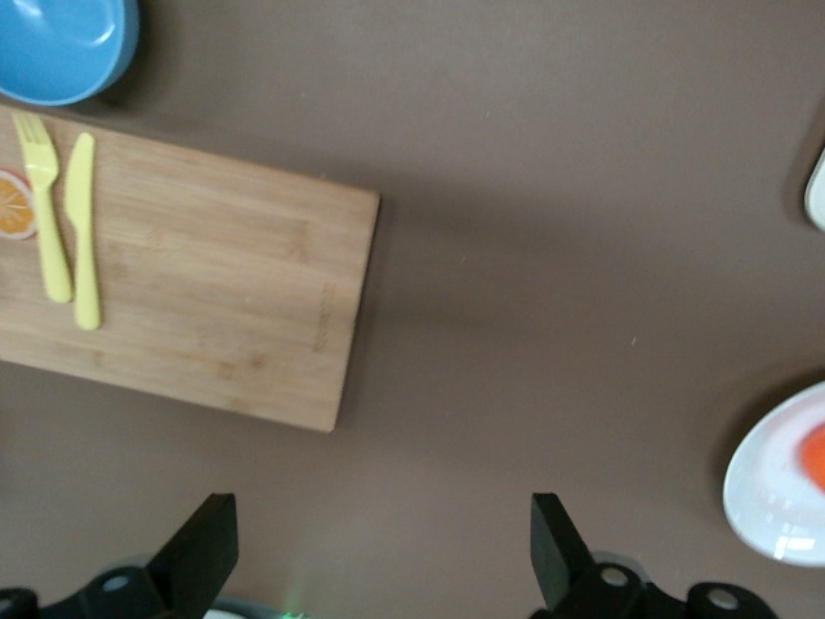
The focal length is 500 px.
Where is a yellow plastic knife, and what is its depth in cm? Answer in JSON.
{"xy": [81, 161], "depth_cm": 39.6}
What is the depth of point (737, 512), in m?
0.49
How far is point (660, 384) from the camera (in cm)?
47.4
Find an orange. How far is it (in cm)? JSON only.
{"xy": [18, 225], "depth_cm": 41.9}
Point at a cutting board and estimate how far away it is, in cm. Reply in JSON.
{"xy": [233, 261], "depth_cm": 42.8}
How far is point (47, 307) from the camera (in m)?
0.45
